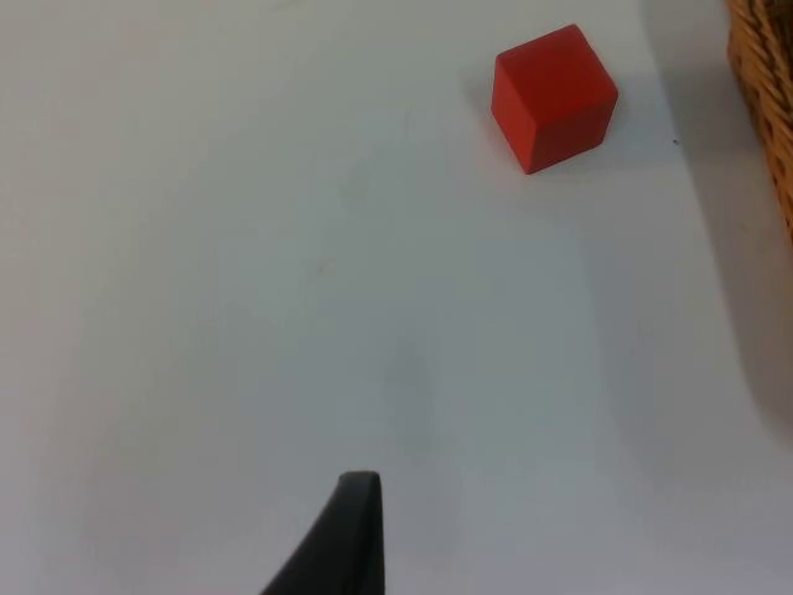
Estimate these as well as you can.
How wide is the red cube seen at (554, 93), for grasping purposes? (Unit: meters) 0.064
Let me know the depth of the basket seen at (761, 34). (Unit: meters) 0.379
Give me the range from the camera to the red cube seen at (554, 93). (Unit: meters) 0.392
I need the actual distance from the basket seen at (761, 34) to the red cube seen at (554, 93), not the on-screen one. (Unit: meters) 0.103
